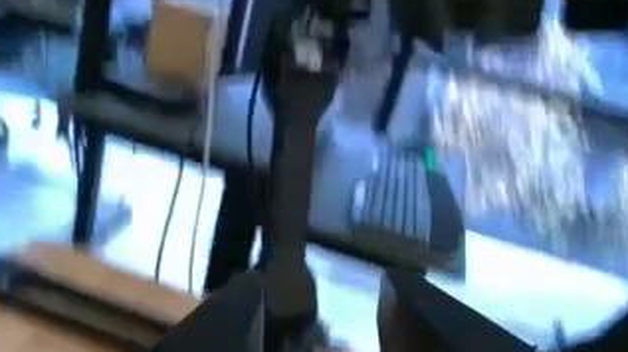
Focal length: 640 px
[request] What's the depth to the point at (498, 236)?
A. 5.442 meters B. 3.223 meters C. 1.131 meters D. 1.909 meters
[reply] B.
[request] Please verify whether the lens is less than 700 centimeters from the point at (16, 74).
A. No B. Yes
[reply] B.
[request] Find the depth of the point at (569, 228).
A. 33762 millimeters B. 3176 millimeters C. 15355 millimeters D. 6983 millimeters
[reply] B.
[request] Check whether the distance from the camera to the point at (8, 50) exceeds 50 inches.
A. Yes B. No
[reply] A.
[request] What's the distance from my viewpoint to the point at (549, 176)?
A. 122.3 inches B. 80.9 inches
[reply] A.
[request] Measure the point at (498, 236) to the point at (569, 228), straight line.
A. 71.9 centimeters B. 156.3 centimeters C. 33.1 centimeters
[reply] C.
